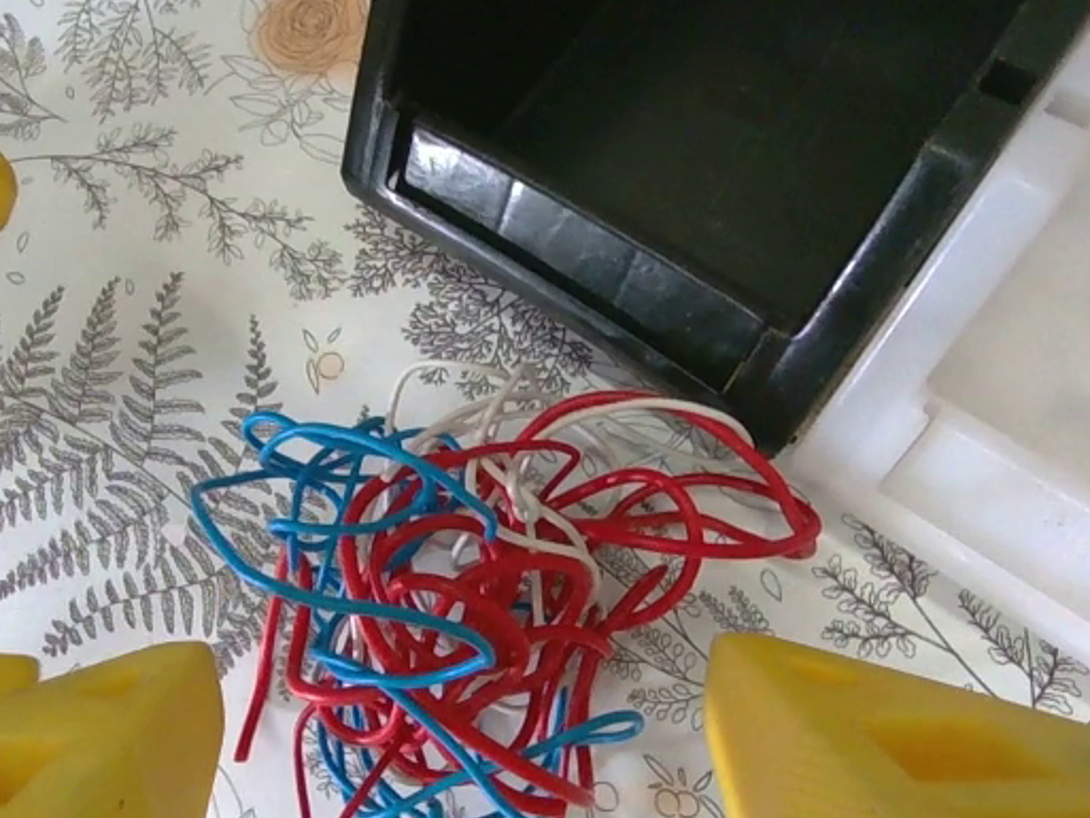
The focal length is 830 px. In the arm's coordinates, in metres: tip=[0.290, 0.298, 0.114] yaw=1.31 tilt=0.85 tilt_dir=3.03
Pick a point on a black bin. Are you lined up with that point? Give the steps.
Black bin: pixel (693, 94)
Going straight down, the gripper lands at: (516, 687)
Offset right in the picture ≈ 0.052 m
Offset up in the picture ≈ 0.150 m
Picture right, in the arm's axes = (cos(yaw), sin(yaw)) = (cos(1.31), sin(1.31)) = (0.258, 0.966)
Picture up, in the arm's axes = (-sin(yaw), cos(yaw)) = (-0.966, 0.258)
Move = offset right × picture right + offset up × picture up = 0.052 × (0.258, 0.966) + 0.150 × (-0.966, 0.258) = (-0.131, 0.089) m
New position = tip + move = (0.290, 0.298) + (-0.131, 0.089) = (0.159, 0.387) m
Distance to move = √((-0.131)² + 0.089²) = 0.158 m
Lined up (within 0.02 m)? 0.158 ≥ 0.02, so no
